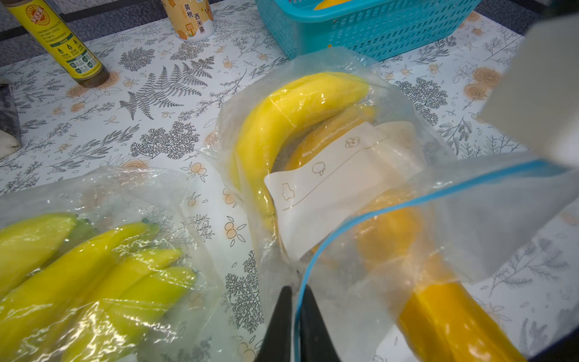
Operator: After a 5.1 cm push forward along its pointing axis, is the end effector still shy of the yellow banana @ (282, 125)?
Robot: yes
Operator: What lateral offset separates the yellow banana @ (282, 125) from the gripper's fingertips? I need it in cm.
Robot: 0.9 cm left
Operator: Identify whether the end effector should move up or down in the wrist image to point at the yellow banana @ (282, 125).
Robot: up
